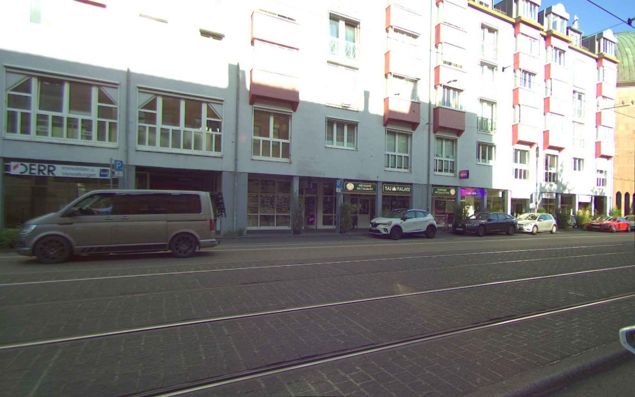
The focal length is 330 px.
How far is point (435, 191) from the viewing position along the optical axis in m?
22.4

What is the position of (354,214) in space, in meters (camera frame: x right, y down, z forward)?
(2.46, 0.91, 22.95)

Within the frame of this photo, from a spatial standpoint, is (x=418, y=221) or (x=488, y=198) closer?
(x=418, y=221)

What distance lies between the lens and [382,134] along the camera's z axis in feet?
66.5

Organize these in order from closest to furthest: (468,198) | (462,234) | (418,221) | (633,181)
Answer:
(418,221), (462,234), (468,198), (633,181)

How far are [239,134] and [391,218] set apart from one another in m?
8.95

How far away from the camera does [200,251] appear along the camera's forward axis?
981 centimetres

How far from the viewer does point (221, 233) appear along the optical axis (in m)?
9.77

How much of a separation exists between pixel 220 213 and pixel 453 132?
18975 millimetres

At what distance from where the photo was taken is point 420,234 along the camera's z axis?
19257mm

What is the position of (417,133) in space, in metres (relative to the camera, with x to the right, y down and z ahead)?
(6.46, -4.34, 21.67)

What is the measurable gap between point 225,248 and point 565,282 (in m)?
8.96

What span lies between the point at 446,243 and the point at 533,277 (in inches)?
274

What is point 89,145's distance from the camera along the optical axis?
13507mm

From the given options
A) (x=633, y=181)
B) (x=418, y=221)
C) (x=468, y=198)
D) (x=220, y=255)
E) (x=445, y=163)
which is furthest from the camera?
(x=633, y=181)

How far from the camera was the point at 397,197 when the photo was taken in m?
29.3

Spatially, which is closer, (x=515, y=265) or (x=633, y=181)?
(x=515, y=265)

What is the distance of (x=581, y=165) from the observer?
3078 cm

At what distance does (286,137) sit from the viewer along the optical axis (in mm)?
17674

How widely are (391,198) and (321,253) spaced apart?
15.5 meters

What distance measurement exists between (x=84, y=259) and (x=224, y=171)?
8.48 m

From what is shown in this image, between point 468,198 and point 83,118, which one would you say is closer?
point 83,118

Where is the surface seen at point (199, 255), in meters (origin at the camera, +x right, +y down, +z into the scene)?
(-3.35, 1.47, 9.07)
